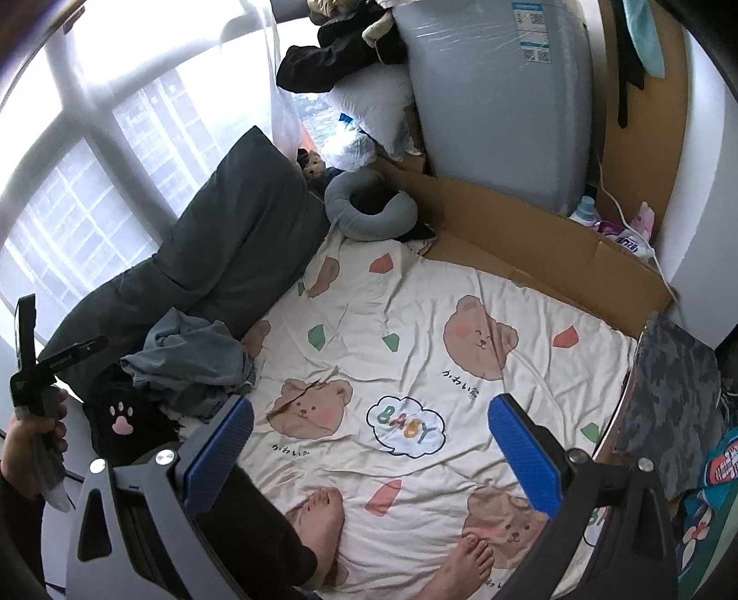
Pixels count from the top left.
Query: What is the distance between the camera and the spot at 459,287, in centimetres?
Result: 74.8 cm.
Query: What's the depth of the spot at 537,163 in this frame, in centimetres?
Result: 51.7 cm.
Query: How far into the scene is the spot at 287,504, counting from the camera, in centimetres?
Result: 51.8 cm.
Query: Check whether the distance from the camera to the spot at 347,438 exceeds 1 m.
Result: No.
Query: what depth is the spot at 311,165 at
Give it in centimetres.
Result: 84.7 cm.
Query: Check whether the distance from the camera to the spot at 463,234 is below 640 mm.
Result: No.
